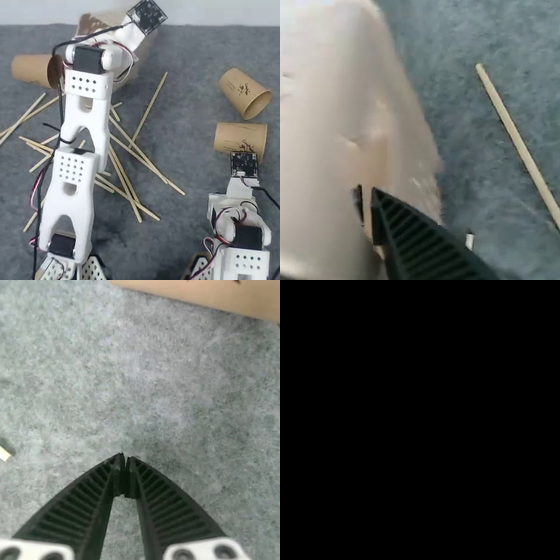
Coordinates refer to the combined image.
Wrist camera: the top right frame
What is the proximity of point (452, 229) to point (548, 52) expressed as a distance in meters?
0.138

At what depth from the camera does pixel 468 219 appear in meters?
0.258

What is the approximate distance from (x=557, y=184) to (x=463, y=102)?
84 mm

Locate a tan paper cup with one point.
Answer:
(301, 158)

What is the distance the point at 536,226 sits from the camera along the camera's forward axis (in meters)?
0.241

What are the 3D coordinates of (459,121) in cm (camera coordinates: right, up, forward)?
(2.9, 1.3, 26.8)

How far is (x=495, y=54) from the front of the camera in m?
0.264

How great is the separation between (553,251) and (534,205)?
3.0 cm

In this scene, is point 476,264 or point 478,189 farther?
point 478,189

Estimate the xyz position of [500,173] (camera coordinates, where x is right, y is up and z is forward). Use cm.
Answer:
(5.5, -2.3, 25.3)

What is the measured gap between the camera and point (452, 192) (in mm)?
264

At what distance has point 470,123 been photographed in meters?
0.264

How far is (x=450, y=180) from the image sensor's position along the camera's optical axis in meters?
0.266

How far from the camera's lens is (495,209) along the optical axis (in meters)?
0.251

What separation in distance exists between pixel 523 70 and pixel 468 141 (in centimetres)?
6.2

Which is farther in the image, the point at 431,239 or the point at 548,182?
the point at 548,182

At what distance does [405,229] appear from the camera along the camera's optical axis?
4.00 inches
